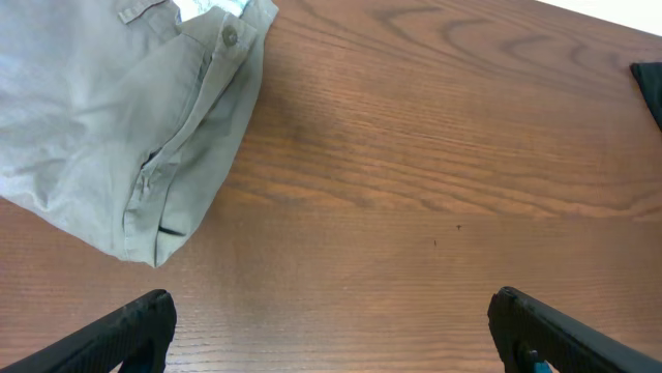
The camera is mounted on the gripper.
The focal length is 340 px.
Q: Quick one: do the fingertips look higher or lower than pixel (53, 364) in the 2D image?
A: higher
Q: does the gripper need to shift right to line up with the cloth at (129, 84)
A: no
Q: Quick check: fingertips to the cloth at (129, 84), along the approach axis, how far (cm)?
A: 21.8
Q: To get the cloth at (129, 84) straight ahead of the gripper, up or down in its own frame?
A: up
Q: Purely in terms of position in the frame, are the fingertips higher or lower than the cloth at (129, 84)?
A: lower
